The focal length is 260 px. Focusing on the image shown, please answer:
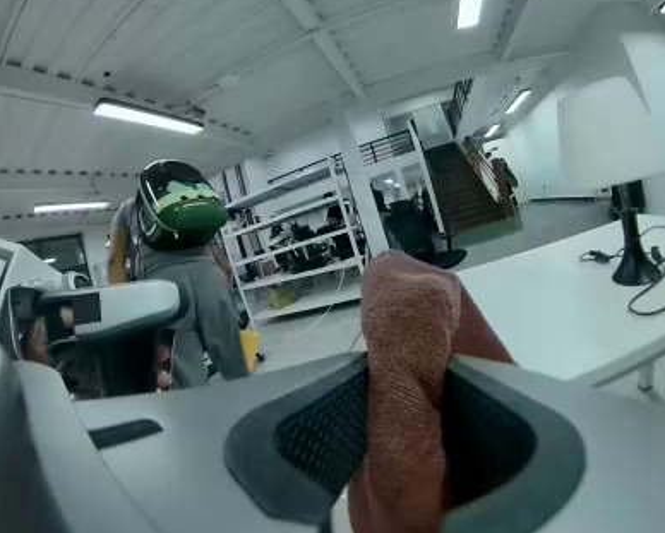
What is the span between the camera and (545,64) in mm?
2494

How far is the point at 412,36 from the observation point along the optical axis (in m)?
2.095

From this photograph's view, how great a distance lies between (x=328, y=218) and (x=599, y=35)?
14.607 feet

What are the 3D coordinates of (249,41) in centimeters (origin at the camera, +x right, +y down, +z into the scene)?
(-90.5, -199.8, 191.1)

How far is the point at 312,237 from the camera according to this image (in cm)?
361.1

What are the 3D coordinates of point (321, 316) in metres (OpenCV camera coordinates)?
(-0.159, 0.670, 3.576)

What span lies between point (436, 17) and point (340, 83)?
4.936 ft

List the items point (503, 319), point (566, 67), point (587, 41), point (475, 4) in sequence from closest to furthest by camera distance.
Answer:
point (503, 319)
point (475, 4)
point (587, 41)
point (566, 67)

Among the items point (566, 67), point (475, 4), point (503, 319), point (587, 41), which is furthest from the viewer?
point (566, 67)

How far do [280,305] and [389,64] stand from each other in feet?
12.208

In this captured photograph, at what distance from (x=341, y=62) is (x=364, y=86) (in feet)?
2.962

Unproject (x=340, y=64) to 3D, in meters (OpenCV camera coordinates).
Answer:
(-0.032, -2.166, 2.330)

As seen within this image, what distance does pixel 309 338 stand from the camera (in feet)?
9.759

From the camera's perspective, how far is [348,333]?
271.9 centimetres

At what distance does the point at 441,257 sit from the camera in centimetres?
249.1

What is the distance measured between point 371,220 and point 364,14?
96.74 inches

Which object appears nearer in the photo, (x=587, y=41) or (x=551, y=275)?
(x=551, y=275)

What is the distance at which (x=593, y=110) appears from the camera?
220mm

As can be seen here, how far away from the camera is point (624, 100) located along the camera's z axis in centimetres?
17.5

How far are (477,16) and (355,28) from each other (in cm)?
119.0

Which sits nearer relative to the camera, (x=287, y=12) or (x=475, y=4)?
(x=475, y=4)

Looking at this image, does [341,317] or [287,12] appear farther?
[341,317]

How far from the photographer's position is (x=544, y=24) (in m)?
1.595
